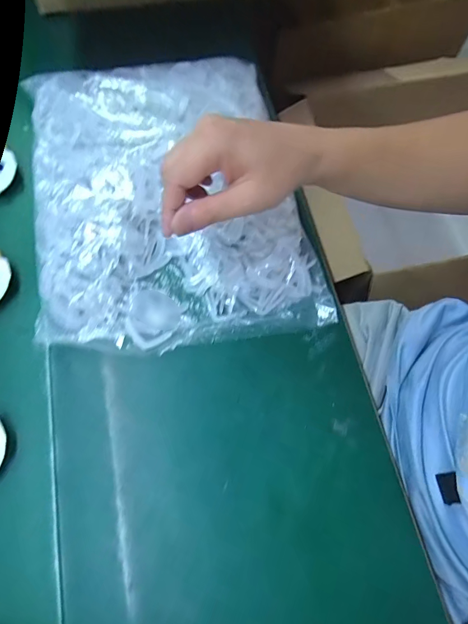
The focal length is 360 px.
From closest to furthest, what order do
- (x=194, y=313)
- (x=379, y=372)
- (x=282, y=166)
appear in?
(x=282, y=166) < (x=194, y=313) < (x=379, y=372)

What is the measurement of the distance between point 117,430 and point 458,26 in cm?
108.1

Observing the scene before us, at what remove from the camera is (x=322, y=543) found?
30.5 centimetres

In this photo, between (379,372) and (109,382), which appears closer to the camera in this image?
(109,382)

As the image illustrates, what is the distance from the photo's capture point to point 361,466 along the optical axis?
0.327 meters

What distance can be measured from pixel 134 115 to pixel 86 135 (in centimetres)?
5.9

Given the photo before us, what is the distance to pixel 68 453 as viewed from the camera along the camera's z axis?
33.3cm

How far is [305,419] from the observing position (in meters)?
0.340

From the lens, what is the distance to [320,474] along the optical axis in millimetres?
325

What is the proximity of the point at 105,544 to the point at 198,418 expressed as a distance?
12.7 centimetres

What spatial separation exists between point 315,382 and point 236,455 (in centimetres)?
10.2

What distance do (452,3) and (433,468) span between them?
35.88 inches

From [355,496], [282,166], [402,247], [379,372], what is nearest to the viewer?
[282,166]

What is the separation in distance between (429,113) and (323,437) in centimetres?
69.4

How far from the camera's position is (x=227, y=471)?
0.323 m

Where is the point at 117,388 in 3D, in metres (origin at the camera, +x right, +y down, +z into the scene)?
(-0.112, 0.073, 0.344)

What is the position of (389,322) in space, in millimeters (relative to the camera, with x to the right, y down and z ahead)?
(199, 13, 459)

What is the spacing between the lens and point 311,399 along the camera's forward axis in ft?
1.137

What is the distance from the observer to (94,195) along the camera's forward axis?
1.263 feet

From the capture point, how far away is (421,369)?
394 mm

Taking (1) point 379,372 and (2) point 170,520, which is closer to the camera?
(2) point 170,520

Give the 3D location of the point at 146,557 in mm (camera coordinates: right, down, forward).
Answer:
(-72, 202, 296)

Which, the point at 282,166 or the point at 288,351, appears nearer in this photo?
the point at 282,166
